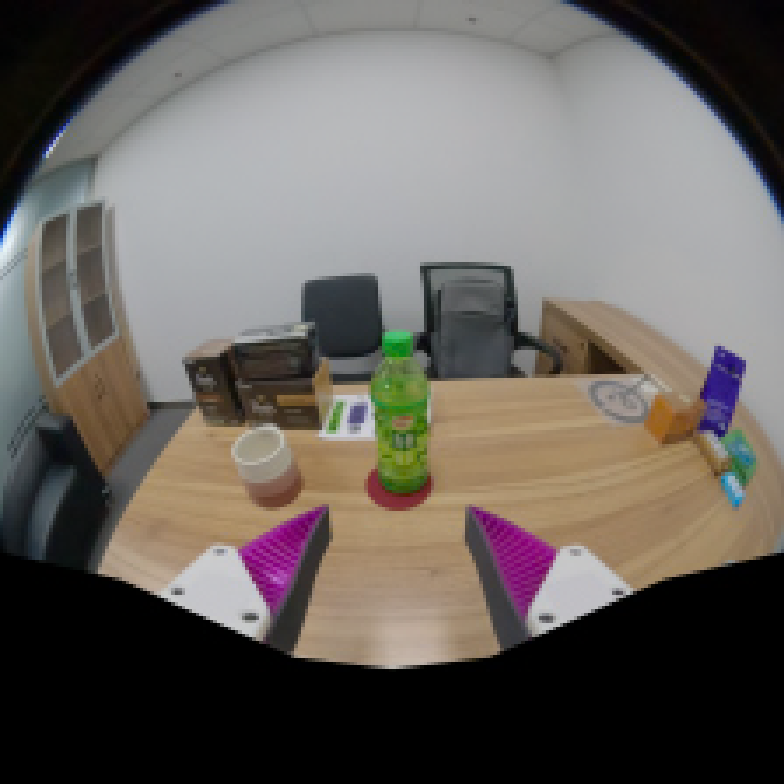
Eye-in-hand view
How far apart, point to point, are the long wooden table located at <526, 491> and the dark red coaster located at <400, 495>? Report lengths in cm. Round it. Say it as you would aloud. Seventeen centimetres.
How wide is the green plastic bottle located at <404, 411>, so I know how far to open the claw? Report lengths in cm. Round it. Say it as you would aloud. Five centimetres.
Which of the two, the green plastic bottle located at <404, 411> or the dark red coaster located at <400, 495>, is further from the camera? The dark red coaster.
